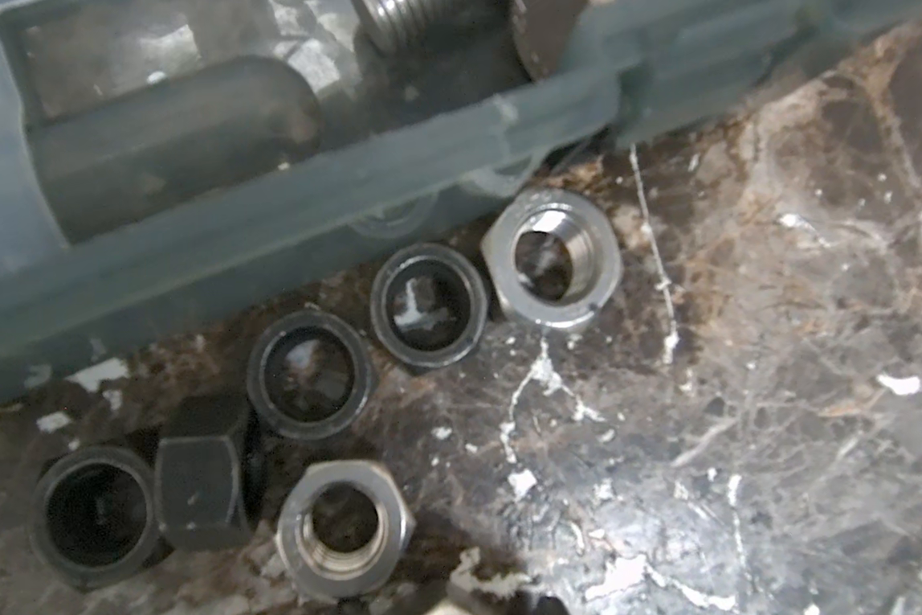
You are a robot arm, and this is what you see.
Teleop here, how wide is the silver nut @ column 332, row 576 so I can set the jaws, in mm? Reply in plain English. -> The physical width of the silver nut @ column 332, row 576 comes out to 22 millimetres.
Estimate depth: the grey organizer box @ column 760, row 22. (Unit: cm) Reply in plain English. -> The grey organizer box @ column 760, row 22 appears at a camera distance of 6.5 centimetres.
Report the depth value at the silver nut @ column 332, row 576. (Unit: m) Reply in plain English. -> The distance from the camera to the silver nut @ column 332, row 576 is 0.091 metres.
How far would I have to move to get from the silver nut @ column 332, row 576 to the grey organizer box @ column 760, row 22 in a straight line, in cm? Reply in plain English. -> The grey organizer box @ column 760, row 22 lies at a distance from the silver nut @ column 332, row 576 of about 9.6 centimetres.
